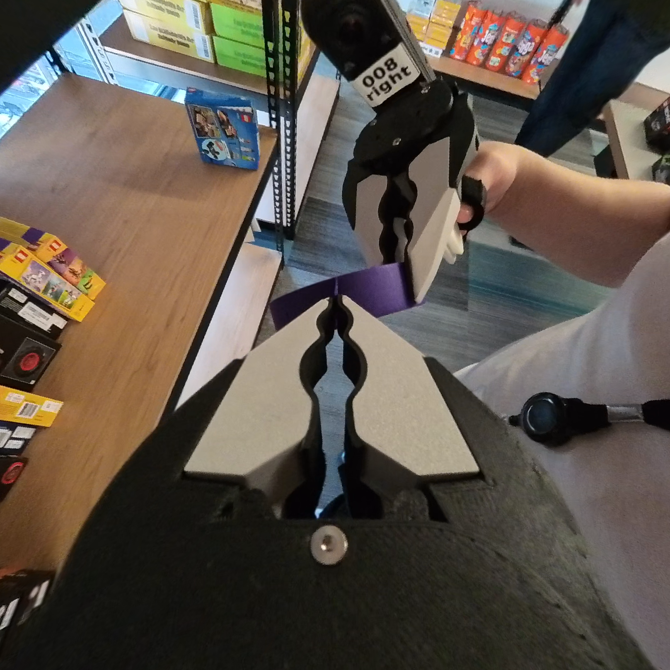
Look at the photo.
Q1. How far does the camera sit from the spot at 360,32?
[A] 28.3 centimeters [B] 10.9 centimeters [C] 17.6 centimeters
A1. C

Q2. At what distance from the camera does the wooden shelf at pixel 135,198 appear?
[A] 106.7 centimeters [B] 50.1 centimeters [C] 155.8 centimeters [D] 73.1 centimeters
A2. D

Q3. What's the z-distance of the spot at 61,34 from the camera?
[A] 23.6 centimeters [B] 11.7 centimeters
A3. A

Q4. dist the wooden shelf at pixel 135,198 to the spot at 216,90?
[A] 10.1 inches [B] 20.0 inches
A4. B

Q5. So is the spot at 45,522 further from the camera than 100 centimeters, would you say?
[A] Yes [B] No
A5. B

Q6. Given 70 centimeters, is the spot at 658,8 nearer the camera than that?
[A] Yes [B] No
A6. B

